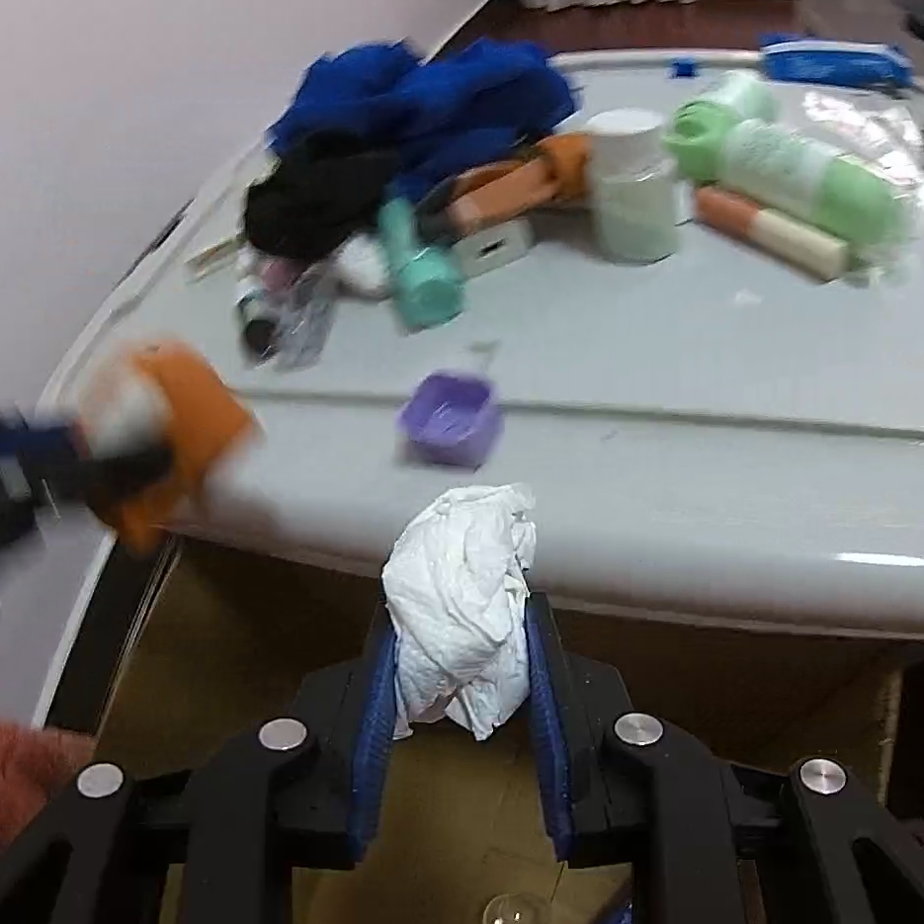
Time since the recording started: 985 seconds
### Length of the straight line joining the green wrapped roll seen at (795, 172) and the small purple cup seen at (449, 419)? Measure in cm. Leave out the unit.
20.2

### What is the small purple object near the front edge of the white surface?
It is a small, open purple container, like a little cup.

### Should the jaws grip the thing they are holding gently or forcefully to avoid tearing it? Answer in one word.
Gently

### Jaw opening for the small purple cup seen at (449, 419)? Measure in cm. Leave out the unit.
4.0

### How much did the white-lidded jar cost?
I can't tell the jar's price from the photo.

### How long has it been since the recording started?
It has been 985 seconds since the recording started.

